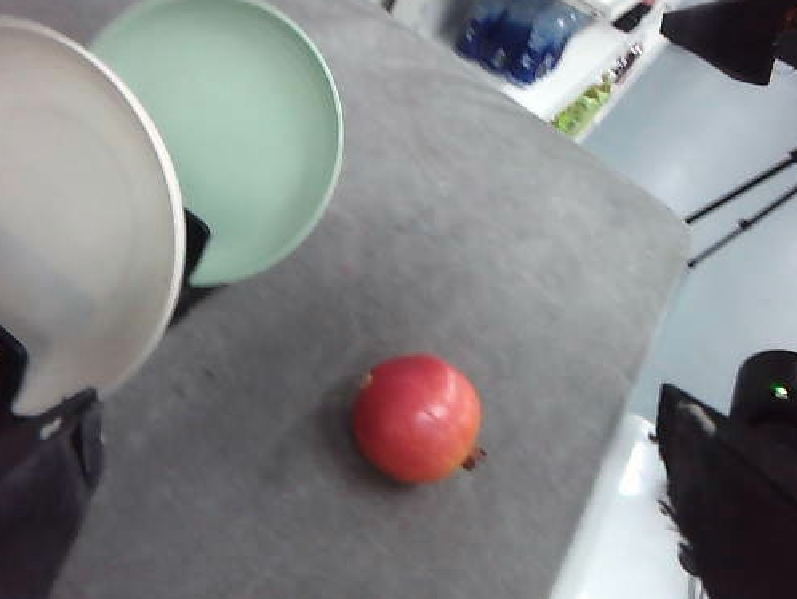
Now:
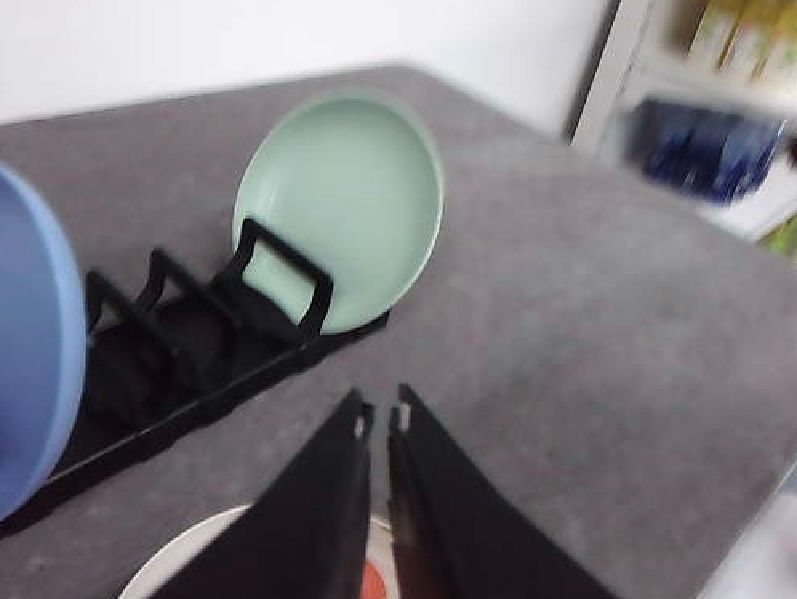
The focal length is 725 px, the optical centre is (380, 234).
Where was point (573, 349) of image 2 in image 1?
[445, 279]
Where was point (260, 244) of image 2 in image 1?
hidden
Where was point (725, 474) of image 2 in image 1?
[586, 403]
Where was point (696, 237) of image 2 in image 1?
[539, 145]
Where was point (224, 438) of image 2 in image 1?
hidden
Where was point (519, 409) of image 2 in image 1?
[403, 353]
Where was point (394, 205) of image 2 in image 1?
[275, 133]
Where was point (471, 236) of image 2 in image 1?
hidden
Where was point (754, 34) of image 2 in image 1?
out of view
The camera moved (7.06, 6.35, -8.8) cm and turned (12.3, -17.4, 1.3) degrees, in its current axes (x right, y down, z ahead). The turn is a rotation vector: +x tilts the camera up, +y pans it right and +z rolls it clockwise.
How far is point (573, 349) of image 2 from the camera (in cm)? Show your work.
Same point in image 1: (445, 279)
Lens distortion: small
Without the rotation = (445, 279) rotated by (-12.3, 17.4, -1.3) degrees = (692, 447)
Disparity in x = 692 - 573 = 119 px
Pixels from centre = 692 - 380 = 312 px
Depth = (focal length × move right - pixels from centre × move ahead) / disparity = (725 × 7.06 - 312 × (-8.8)) / 119 = (5118.5 - (-2745.6)) / 119 = 7864.1 / 119 = 66.1 cm
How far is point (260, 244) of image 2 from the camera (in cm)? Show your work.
Same point in image 1: hidden, so can't triangulate
Estimated depth ≈ 60.5 cm
